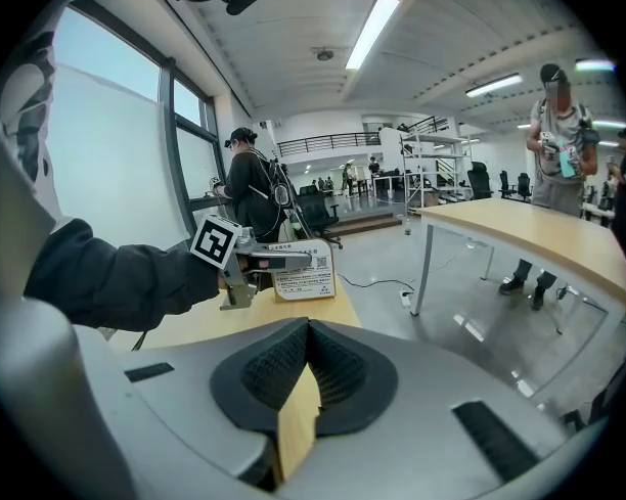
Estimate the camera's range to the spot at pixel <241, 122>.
about 6.1ft
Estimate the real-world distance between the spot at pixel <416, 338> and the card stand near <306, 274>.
about 3.3ft
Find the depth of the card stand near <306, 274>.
about 0.9ft
